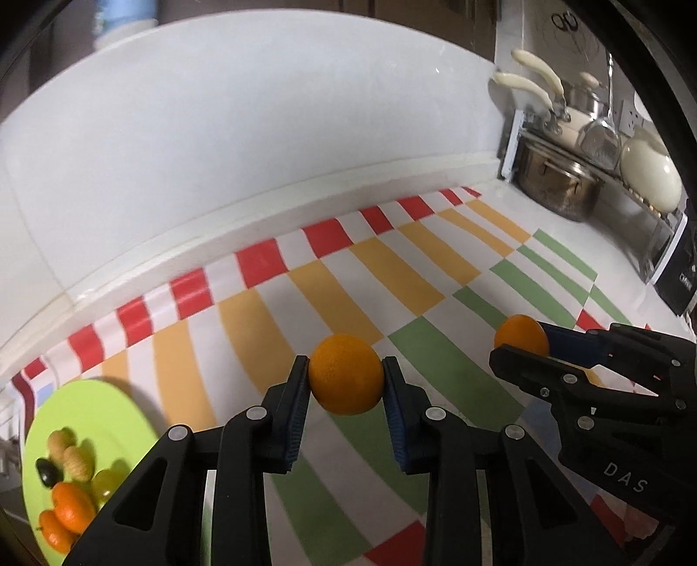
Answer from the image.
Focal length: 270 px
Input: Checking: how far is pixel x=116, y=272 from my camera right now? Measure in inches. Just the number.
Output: 7.1
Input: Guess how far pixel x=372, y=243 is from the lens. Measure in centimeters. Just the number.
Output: 27.9
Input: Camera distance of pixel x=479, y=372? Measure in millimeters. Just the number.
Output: 175
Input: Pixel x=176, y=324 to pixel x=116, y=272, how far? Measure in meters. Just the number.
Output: 0.081
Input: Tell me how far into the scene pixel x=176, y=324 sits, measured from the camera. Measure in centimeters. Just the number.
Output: 20.2
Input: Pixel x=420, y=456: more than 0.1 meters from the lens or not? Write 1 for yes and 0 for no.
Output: 0
